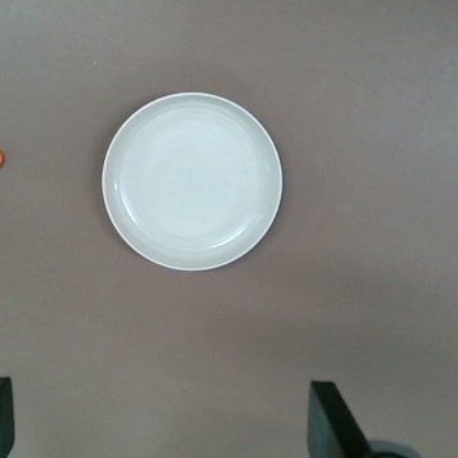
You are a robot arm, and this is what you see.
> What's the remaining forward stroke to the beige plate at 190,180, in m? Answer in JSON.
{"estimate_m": 0.418}
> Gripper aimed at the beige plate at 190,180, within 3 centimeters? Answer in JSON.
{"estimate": false}
